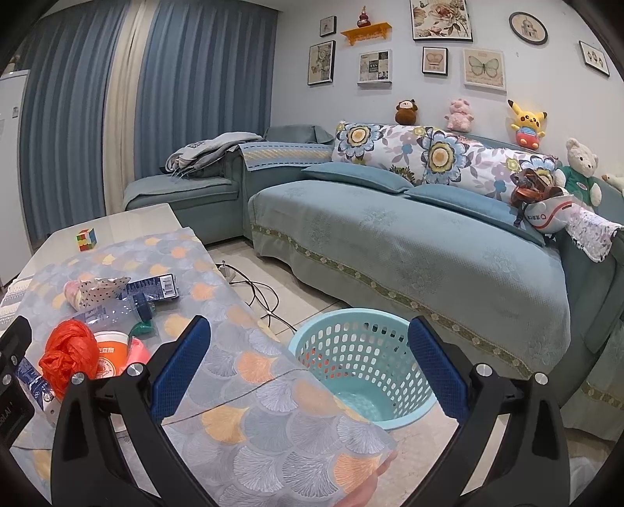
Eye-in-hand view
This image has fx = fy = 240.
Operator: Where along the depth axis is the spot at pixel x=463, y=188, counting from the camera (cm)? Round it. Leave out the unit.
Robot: 96
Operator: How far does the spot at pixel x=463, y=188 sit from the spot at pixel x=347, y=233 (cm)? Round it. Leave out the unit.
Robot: 65
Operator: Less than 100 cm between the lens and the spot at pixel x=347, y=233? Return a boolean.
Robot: true
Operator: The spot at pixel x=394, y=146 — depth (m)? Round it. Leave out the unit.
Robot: 1.21
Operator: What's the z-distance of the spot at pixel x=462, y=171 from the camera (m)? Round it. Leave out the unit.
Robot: 0.96
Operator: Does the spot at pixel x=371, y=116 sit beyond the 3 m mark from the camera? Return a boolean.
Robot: false
